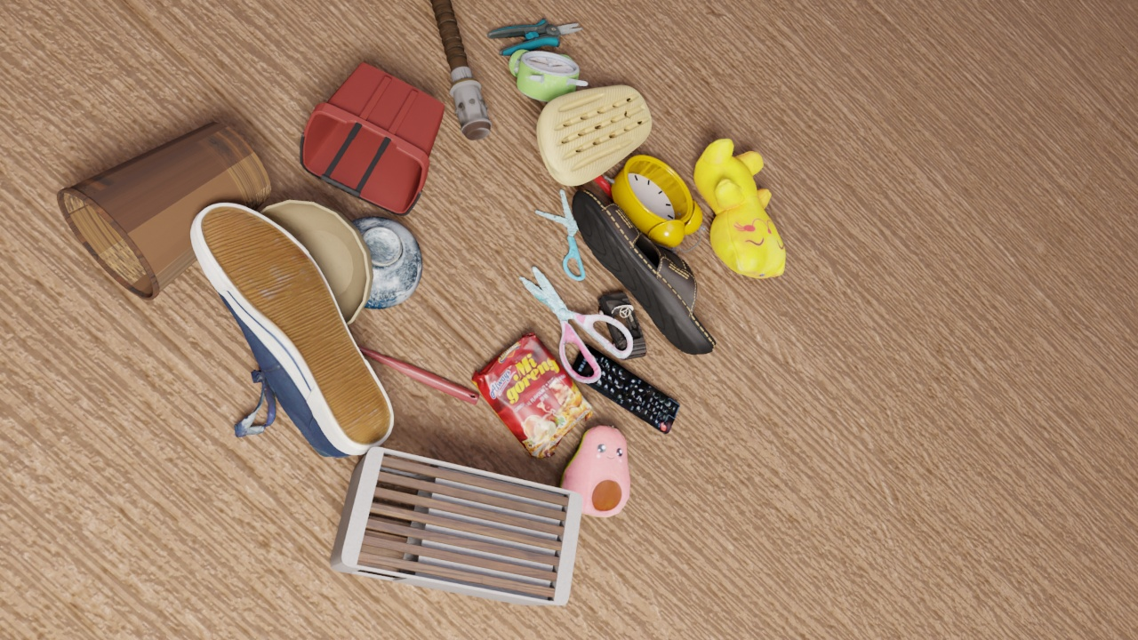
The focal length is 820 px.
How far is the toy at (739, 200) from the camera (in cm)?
113.7
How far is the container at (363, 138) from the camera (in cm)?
94.4
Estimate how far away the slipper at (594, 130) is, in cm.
109.4
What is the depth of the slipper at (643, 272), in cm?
104.6
